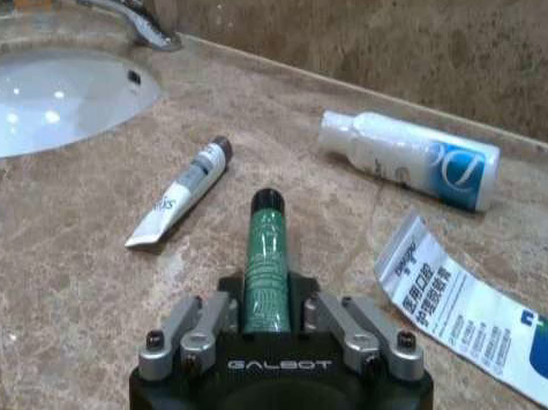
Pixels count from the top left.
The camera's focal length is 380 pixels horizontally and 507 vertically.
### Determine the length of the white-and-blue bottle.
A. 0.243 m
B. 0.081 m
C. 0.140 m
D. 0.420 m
C.

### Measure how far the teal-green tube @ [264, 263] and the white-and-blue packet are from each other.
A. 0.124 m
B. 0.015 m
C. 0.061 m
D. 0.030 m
A.

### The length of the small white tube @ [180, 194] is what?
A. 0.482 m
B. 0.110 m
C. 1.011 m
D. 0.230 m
B.

